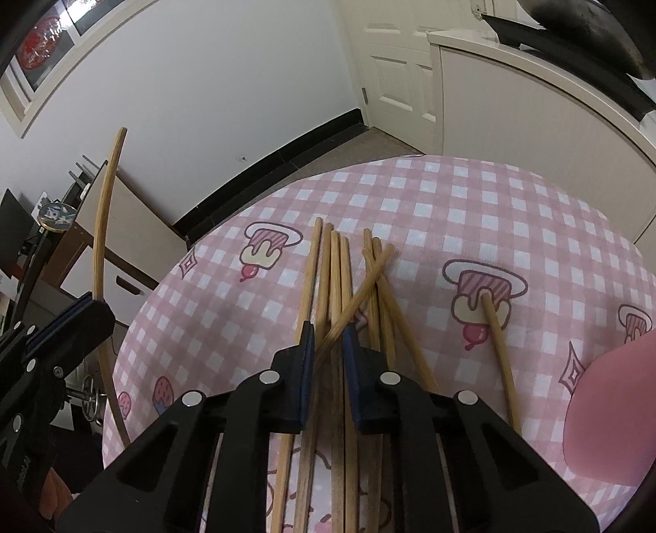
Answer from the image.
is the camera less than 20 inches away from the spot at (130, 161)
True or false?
False.
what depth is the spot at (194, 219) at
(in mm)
Approximately 1363 millimetres.
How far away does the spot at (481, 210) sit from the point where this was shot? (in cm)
Approximately 14.8 centimetres.
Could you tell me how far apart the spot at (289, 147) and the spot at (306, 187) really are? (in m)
Approximately 1.343 metres.
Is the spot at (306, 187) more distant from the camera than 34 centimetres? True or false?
False.
